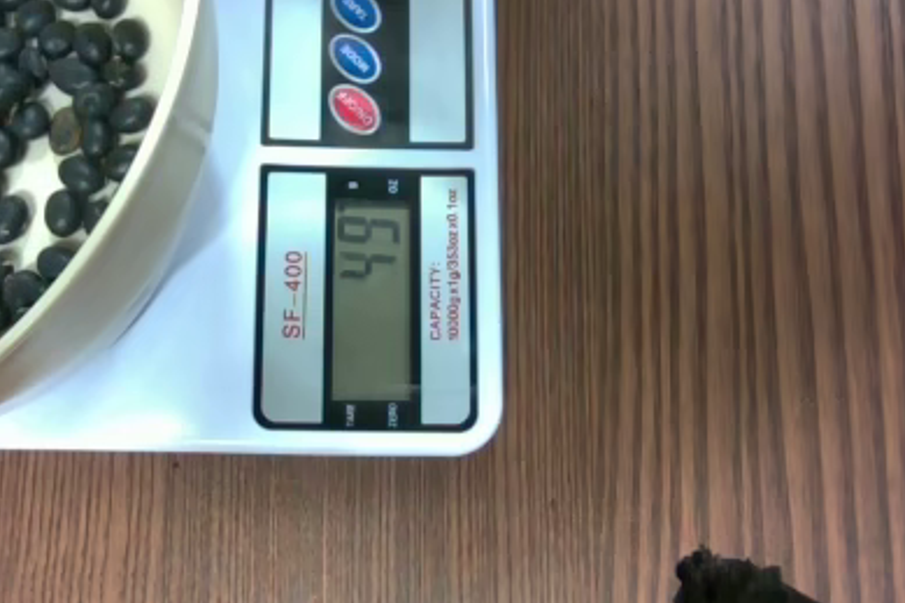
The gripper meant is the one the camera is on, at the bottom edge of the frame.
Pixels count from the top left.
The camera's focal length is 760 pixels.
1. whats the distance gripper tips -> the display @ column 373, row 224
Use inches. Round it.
Roughly 5 inches.
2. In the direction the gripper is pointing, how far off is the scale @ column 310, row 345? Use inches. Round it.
Roughly 4 inches.
